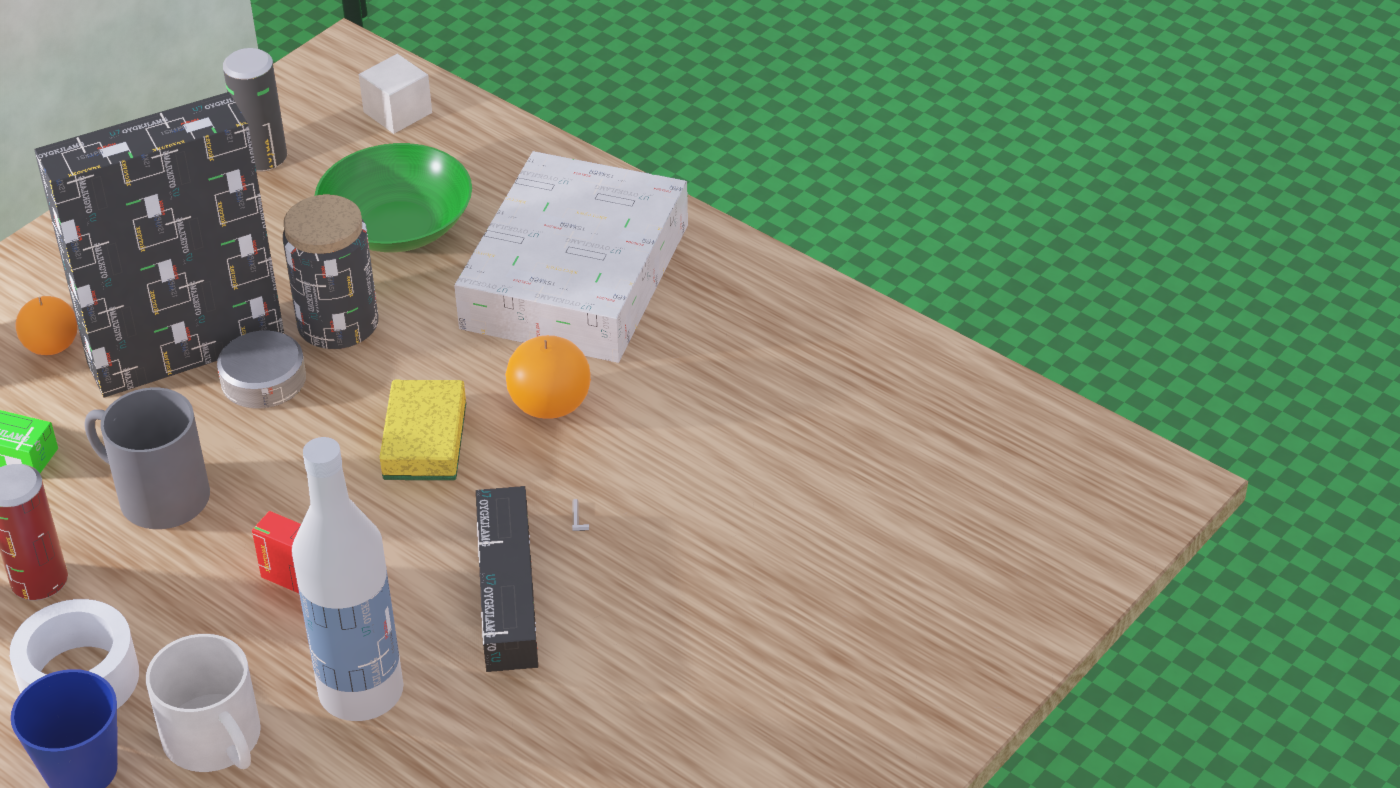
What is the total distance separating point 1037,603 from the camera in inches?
92.56

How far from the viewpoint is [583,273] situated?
102.27 inches

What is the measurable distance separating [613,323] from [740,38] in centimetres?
192.5

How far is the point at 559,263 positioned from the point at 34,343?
53.3cm

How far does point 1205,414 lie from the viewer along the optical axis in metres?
3.718

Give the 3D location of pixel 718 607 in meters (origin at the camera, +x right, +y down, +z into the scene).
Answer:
(0.017, 0.196, 2.353)

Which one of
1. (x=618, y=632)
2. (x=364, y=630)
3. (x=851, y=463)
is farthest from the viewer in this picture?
(x=851, y=463)

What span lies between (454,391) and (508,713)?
38.7 centimetres

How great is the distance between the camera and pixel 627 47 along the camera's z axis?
438.2 cm

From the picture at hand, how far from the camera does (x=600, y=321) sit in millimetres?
2558

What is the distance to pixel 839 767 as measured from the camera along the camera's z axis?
221.9cm

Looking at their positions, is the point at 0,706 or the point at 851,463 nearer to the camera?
the point at 0,706

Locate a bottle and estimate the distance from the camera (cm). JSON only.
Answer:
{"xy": [345, 595], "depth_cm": 215.0}

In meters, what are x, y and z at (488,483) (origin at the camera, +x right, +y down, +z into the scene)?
(-0.204, 0.086, 2.472)

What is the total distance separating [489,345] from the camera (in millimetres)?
2613

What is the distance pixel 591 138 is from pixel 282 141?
4.681 feet

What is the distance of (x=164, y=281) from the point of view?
98.66 inches

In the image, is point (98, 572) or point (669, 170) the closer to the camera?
point (98, 572)
